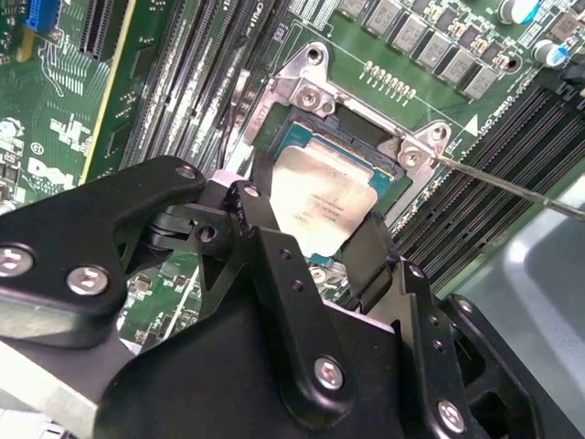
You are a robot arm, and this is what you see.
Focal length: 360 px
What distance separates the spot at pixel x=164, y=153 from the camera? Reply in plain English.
It's 14.9cm away.

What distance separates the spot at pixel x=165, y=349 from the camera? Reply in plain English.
It's 6.2cm away.

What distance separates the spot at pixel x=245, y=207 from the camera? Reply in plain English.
It's 10.3cm away.

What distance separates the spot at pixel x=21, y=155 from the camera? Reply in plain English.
It's 15.5cm away.

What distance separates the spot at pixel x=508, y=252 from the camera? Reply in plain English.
It's 16.9cm away.

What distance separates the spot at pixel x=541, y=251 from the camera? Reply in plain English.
It's 15.8cm away.

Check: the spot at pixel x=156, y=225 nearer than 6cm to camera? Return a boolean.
False

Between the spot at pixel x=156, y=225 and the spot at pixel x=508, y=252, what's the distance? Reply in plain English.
About 15.6cm apart.

